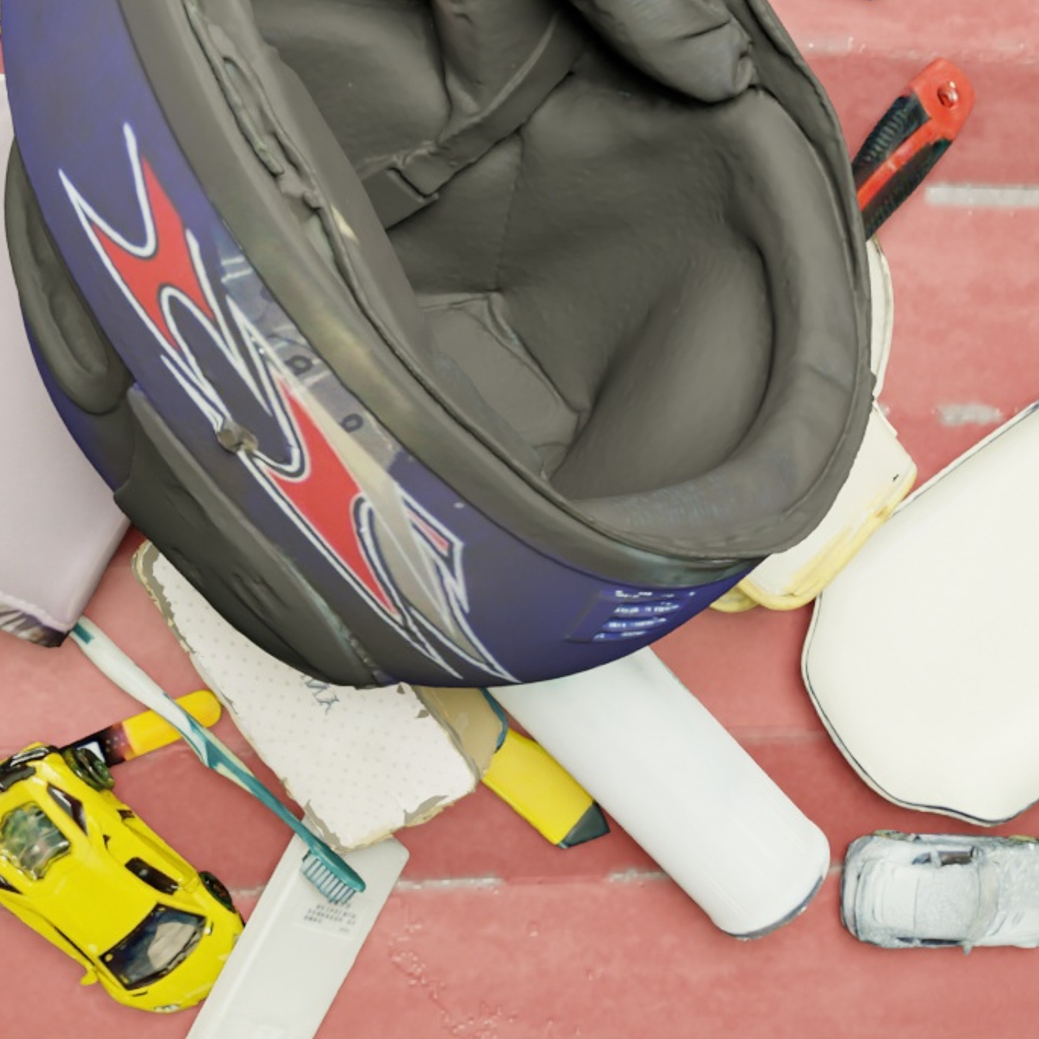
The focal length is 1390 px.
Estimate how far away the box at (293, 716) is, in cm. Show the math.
Opposite edges: (132, 567), (502, 731)
Actual size ≈ 17.8 cm
Apparent size = √((502 - 132)² + (731 - 567)²) = 405 px
Distance from the camera = focal length × actual size / apparent size = 1390 × 17.8 / 405 = 61.1 cm
